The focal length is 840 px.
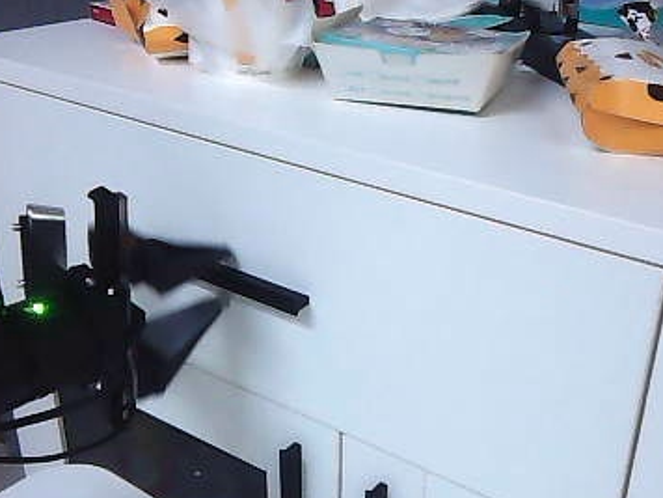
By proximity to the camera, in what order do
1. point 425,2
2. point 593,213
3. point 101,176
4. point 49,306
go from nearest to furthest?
point 593,213 < point 49,306 < point 101,176 < point 425,2

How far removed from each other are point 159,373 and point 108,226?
11.1 centimetres

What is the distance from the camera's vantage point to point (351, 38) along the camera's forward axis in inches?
22.35

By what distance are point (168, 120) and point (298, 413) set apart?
0.223 meters

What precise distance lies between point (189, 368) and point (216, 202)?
6.32 inches

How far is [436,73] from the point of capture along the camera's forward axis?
54.5 cm

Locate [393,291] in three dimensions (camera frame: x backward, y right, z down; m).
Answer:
(-0.513, 0.038, 0.026)

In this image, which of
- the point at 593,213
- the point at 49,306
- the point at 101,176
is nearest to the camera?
the point at 593,213

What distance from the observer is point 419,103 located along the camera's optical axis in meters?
0.561

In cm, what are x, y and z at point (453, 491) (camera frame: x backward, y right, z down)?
(-54.6, 8.0, 15.9)

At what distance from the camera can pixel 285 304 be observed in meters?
0.563

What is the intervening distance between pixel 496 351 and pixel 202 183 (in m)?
0.233

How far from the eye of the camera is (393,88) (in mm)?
561

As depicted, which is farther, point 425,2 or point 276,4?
point 425,2

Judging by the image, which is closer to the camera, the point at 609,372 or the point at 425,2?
the point at 609,372

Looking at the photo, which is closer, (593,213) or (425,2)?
(593,213)

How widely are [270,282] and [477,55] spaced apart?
0.662 feet

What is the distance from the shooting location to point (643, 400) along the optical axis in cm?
43.5

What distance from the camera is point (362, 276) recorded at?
1.723 ft

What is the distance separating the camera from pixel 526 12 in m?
0.749

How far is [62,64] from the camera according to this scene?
25.89 inches

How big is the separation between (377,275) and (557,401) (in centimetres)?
13.2

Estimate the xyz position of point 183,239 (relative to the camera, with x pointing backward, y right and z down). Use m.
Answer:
(-0.619, -0.106, -0.006)
